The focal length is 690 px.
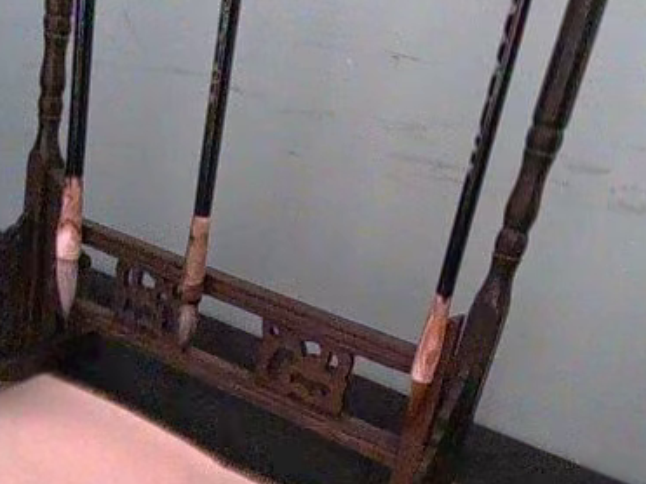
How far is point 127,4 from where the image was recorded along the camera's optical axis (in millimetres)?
540

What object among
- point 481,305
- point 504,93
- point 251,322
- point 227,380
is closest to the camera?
point 504,93

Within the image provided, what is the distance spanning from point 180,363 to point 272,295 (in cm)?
6.6

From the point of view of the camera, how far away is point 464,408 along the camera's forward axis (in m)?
0.277

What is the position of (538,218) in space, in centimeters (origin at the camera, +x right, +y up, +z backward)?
(13.3, 1.4, -41.8)

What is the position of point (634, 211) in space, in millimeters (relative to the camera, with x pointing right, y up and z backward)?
(180, 18, -391)

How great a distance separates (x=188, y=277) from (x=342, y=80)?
201 millimetres

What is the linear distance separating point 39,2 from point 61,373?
1.066 feet

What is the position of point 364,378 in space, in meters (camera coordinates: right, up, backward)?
(0.030, -0.099, -0.490)

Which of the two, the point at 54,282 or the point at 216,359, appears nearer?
the point at 216,359

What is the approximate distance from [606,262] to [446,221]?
102mm

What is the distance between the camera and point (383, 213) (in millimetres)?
468

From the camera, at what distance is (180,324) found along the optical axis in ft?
1.102

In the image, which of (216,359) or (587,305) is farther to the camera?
(587,305)

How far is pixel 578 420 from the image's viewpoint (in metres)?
0.426

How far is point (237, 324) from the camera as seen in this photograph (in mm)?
537

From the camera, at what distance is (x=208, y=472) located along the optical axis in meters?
0.351

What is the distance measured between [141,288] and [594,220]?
26.2 centimetres

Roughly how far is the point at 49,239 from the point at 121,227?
7.80 inches

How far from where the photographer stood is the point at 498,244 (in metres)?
0.264

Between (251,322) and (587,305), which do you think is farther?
(251,322)

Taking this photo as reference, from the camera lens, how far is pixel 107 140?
1.885 ft

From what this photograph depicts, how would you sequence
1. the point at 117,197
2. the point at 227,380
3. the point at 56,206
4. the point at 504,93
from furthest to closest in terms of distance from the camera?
the point at 117,197 → the point at 56,206 → the point at 227,380 → the point at 504,93
